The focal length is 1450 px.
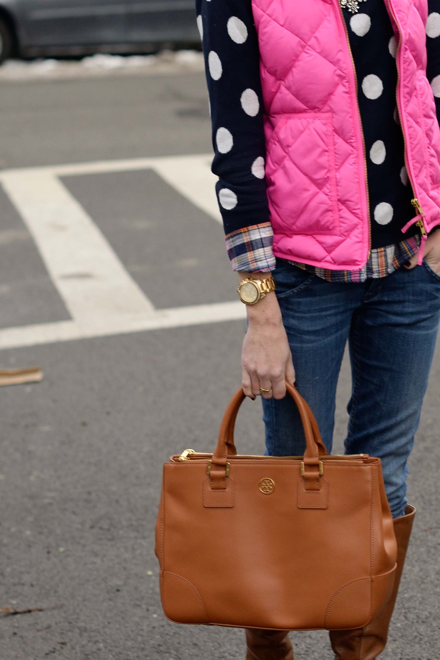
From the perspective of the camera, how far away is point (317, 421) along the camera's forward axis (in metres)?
3.09

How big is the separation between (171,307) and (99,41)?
9.99 metres

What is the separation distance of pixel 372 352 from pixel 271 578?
0.56 meters

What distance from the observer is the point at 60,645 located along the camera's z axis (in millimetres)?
3771

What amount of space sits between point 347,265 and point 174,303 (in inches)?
165

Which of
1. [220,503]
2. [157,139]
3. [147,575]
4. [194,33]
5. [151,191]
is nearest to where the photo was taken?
[220,503]

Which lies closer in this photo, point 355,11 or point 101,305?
point 355,11

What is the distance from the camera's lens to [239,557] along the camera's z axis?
9.31 feet

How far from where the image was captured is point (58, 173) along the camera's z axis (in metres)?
10.4

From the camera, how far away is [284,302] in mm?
2979

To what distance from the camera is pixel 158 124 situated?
40.8 feet

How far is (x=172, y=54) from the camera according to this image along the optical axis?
17.0m

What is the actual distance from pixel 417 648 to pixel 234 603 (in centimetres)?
97

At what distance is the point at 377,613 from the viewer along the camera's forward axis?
304 cm

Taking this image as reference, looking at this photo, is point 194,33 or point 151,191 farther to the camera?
point 194,33

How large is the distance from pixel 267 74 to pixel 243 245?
1.12 feet

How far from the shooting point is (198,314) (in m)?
6.87

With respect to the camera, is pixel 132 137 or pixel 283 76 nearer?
pixel 283 76

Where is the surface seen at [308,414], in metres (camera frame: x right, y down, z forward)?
(0.17, 0.17, 2.84)

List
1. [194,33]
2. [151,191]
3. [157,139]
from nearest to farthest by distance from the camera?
[151,191], [157,139], [194,33]

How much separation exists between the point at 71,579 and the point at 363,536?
1.54 metres

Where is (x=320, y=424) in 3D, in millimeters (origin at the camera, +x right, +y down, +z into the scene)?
(214, 199, 3091)

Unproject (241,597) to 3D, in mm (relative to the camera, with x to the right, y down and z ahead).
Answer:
(41, 518, 2853)
